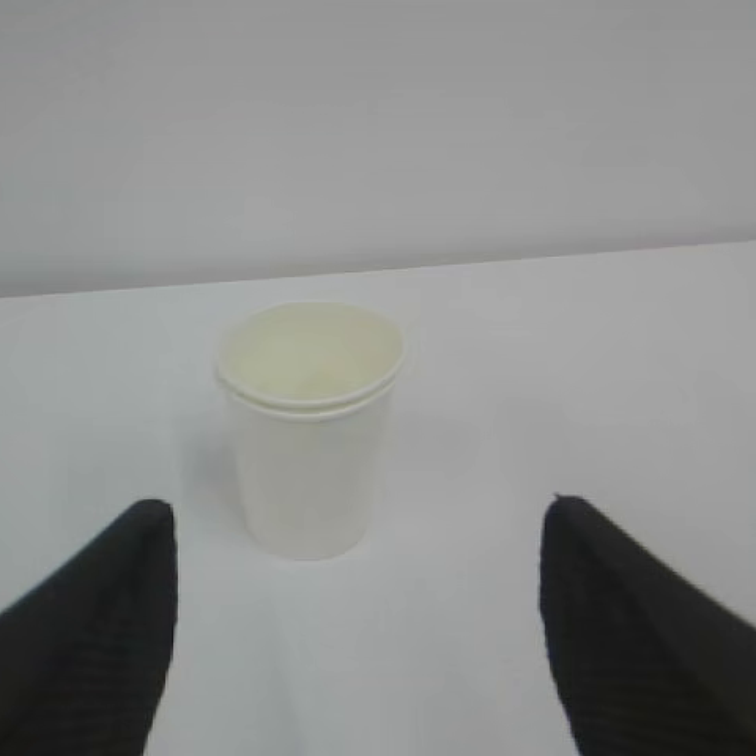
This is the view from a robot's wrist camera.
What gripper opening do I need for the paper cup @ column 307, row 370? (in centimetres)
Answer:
I'd put it at 5.7 cm.
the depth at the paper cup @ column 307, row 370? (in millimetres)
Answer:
Looks like 318 mm.
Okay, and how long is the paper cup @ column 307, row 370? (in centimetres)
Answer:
My estimate is 10.1 cm.
